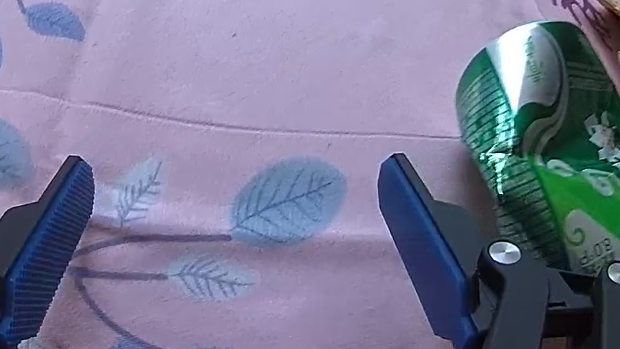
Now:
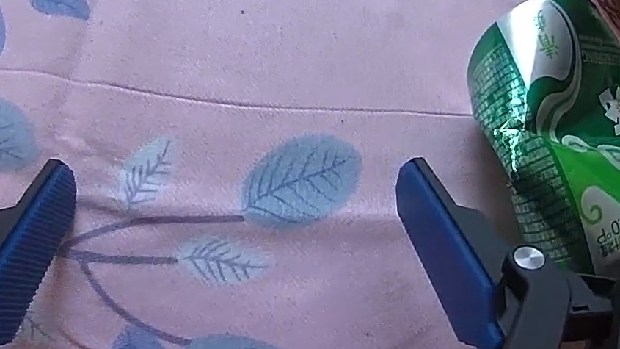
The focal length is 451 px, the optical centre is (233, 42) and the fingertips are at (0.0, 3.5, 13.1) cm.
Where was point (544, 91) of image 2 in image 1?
[531, 116]
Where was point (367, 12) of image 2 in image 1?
[355, 34]
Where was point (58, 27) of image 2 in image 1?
[53, 48]
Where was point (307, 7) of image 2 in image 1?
[296, 30]
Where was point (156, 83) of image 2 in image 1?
[148, 105]
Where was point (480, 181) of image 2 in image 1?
[466, 201]
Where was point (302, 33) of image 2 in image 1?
[291, 56]
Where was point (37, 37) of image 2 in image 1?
[33, 58]
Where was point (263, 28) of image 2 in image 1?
[252, 51]
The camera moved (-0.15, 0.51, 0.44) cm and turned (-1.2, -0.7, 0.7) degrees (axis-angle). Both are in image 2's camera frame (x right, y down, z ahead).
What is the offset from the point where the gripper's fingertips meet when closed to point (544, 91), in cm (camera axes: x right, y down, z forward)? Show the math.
In image 1: (531, 116)
Lens distortion: too large to triangulate
Estimated depth ≈ 11.2 cm
Right of the camera ≈ 9.4 cm
Down from the camera ≈ 1.5 cm
Offset = (right, down, depth) - fingertips = (9.4, 1.5, 11.2) - (0.0, 3.5, 13.1) = (9.4, -2.0, -1.9) cm
Between the fingers? no
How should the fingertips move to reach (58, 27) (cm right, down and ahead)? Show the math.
In image 1: (53, 48)
Lens distortion: small
Corrected for the turn = (53, 48) rotated by (1.2, 0.7, -0.7) degrees = (59, 41)
Shift in y = 41 - 27 = 14 px
Pixels from centre = 41 - 42 = -1 px
Depth = (focal length · move down - pixels from centre · move ahead) / shift = (451 · 0.51 - (-1) · 0.44) / 14 = (230.01 - (-0.44)) / 14 = 230.45 / 14 = 16.5 cm
Right of the camera ≈ -6.7 cm
Down from the camera ≈ -0.6 cm
Offset = (right, down, depth) - fingertips = (-6.7, -0.6, 16.5) - (0.0, 3.5, 13.1) = (-6.7, -4.1, 3.4) cm
Between the fingers? no
